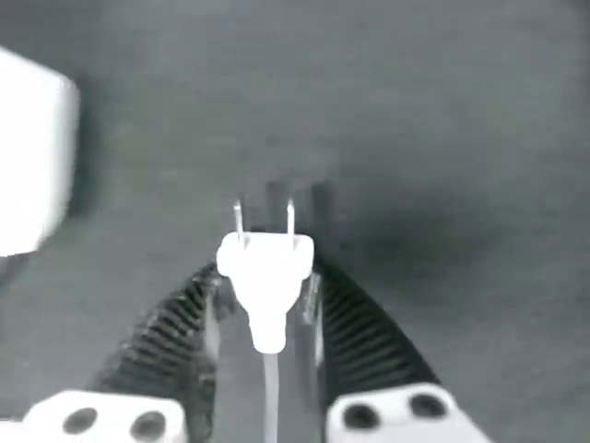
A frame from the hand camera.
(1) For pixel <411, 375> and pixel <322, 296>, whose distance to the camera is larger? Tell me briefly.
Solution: Looks like pixel <322, 296>.
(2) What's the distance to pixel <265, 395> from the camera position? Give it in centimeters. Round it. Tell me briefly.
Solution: Roughly 17 cm.
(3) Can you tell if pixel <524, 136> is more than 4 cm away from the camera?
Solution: yes
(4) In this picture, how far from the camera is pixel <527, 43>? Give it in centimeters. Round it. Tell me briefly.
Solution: It's 8 cm away.
